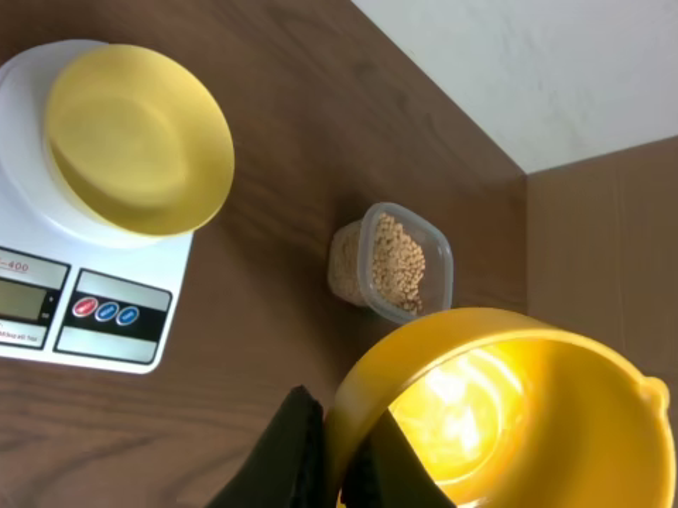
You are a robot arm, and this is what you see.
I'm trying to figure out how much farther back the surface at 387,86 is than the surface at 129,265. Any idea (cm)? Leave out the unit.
31.3
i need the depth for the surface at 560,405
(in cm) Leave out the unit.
12.8
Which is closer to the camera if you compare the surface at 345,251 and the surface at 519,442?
surface at 519,442
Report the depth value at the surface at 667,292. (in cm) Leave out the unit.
74.0
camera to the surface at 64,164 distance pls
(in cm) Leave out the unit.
28.0
